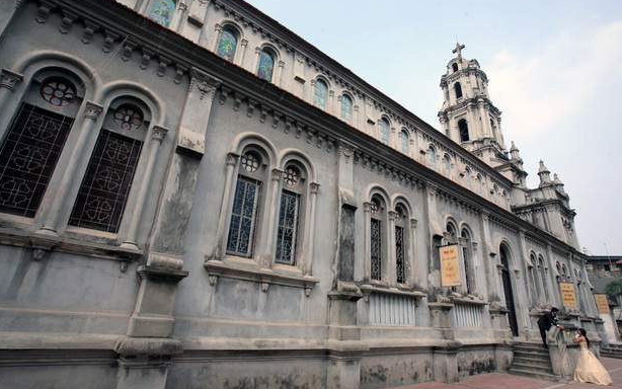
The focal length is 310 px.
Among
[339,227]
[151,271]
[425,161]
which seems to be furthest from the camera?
[425,161]

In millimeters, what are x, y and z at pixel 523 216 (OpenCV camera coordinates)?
(16960, 1732, 24845)

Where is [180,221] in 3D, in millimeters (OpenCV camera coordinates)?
(-2989, 616, 7271)

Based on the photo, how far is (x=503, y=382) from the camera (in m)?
11.8

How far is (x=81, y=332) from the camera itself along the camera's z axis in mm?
5947

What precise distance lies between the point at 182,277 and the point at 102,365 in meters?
2.04

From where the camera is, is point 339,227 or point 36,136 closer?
point 36,136

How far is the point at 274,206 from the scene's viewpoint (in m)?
9.19

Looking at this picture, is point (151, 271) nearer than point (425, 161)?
Yes

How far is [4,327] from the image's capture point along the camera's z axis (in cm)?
544

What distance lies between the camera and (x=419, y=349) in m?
11.2

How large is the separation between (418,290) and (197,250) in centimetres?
872

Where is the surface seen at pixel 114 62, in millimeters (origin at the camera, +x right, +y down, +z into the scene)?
(-4736, -3200, 7672)

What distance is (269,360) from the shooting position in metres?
7.82

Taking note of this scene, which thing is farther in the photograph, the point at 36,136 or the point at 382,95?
the point at 382,95

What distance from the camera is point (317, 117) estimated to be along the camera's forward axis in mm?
10806

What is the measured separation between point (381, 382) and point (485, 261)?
32.6 ft

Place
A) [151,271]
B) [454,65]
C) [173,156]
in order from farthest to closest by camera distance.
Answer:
[454,65]
[173,156]
[151,271]

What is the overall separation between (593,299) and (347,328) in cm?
3100

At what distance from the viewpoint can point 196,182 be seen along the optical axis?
769cm

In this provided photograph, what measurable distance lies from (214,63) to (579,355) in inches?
685

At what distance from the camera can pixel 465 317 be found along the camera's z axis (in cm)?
1398

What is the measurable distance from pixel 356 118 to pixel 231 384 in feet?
34.2
